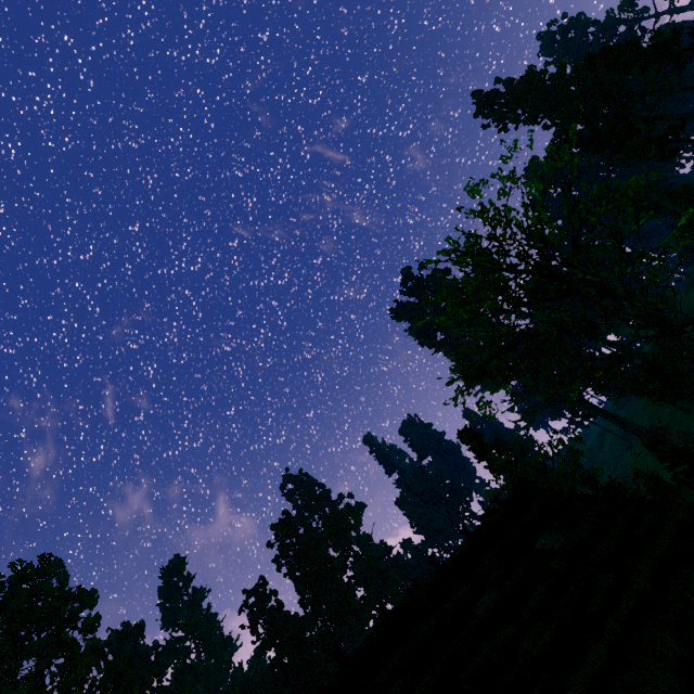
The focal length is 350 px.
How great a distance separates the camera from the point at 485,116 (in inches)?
2724

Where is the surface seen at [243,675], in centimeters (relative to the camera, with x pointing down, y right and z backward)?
(6529, -2061, -6906)

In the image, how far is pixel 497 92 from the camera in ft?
210

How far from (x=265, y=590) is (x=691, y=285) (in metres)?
93.9

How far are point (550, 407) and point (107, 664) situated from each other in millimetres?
79611

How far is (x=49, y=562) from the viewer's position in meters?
54.3

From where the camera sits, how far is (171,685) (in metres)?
70.2

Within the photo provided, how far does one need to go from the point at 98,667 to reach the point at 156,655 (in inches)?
1855

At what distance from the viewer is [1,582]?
159 ft

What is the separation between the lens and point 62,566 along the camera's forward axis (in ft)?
181

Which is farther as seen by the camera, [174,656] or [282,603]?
[174,656]

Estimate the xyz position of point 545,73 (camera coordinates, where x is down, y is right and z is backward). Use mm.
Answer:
(-44434, 32292, -56312)

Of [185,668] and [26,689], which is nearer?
[26,689]

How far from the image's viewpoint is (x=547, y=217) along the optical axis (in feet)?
35.8

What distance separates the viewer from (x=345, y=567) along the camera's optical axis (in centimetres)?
5919

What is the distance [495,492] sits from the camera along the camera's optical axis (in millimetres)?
32406

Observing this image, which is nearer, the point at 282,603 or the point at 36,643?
the point at 36,643

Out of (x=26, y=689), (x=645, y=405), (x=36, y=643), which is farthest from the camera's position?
(x=645, y=405)

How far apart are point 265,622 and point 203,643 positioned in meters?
36.5

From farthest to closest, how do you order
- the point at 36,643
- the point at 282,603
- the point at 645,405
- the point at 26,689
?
1. the point at 645,405
2. the point at 282,603
3. the point at 36,643
4. the point at 26,689

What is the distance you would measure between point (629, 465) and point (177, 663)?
103 m

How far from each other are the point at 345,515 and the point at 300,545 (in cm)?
1011

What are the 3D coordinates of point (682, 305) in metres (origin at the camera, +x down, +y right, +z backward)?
(-7.65, 61.54, -63.62)
